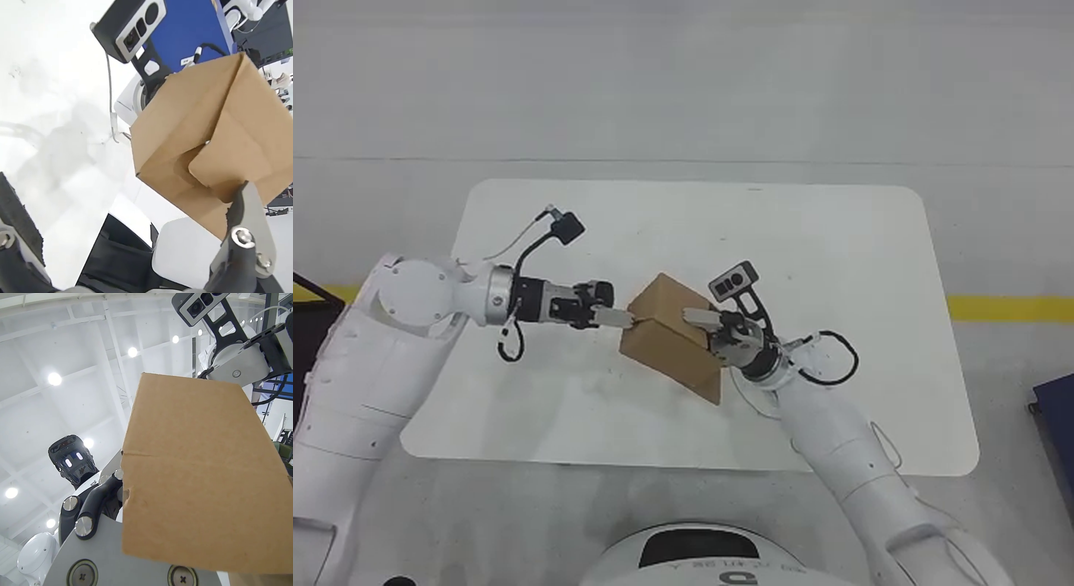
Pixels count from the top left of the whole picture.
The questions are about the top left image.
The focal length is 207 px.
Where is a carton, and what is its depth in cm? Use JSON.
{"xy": [222, 134], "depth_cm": 10.9}
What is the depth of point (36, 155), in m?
0.319
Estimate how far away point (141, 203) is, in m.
1.709
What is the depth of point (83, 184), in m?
0.383
